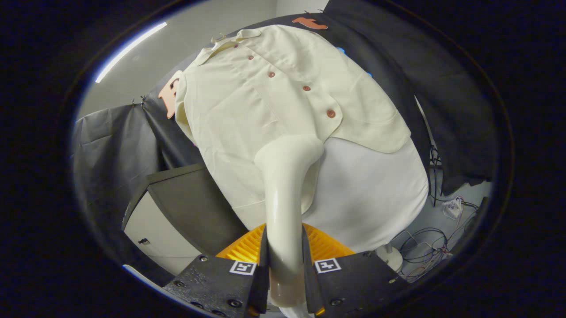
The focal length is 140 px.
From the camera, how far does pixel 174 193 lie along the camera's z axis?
0.556ft

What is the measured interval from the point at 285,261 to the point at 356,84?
31.6cm

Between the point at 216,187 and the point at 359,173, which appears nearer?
the point at 359,173

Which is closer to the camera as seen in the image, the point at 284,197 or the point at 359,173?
the point at 284,197

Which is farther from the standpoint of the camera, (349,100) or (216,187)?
(216,187)

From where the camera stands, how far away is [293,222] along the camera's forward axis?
0.115 m

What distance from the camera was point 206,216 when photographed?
20.4 cm

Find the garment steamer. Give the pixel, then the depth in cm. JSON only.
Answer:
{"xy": [284, 199], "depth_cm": 12.5}

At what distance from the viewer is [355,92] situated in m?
0.210

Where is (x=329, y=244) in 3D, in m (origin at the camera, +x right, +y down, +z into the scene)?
(0.034, 0.072, 0.095)

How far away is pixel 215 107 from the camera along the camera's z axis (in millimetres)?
255

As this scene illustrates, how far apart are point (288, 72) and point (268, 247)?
12.73 inches

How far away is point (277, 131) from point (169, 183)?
0.206m

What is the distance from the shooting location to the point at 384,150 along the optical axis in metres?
0.211

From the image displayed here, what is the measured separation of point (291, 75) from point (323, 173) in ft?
0.747

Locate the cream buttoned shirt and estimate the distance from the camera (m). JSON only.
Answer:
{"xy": [265, 110], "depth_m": 0.243}

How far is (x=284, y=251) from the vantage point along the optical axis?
97 mm

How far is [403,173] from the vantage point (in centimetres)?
21.0

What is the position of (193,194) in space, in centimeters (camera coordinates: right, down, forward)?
(-16.0, 5.7, 20.6)
